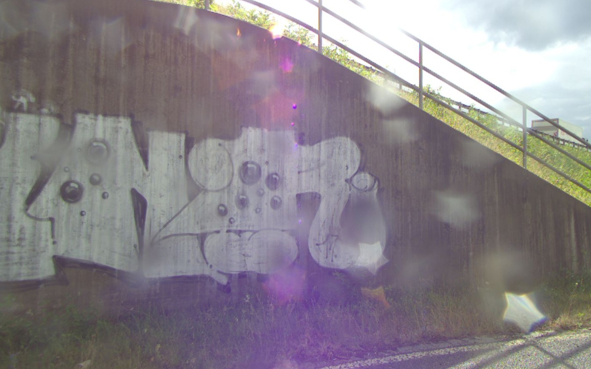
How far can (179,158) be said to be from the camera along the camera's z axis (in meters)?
5.44

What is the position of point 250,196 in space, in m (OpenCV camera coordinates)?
(-0.61, 0.16, 5.90)

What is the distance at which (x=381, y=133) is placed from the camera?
22.1 ft

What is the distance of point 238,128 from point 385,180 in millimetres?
2404

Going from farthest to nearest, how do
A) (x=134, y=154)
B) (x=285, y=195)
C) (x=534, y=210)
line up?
1. (x=534, y=210)
2. (x=285, y=195)
3. (x=134, y=154)

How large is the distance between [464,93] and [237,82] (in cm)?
406

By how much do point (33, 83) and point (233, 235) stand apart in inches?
112

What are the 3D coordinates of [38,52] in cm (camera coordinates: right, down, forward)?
(-284, -140, 479)

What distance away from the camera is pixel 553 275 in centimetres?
729

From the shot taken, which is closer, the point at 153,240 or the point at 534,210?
the point at 153,240

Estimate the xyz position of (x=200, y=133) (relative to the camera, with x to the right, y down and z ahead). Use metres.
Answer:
(-1.23, -0.63, 5.61)

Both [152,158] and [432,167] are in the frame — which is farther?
[432,167]

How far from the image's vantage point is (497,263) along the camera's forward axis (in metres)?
7.28

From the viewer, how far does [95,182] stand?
197 inches

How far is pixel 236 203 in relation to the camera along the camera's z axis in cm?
576

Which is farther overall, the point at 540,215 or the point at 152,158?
the point at 540,215

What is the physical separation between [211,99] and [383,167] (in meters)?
2.78

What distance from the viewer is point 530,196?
7.58 meters

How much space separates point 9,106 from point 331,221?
4145 mm

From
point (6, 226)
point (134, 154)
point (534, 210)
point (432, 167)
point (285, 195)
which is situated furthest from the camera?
point (534, 210)

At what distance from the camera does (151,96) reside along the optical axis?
210 inches

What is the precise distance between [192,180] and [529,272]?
229 inches

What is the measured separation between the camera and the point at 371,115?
6718 millimetres
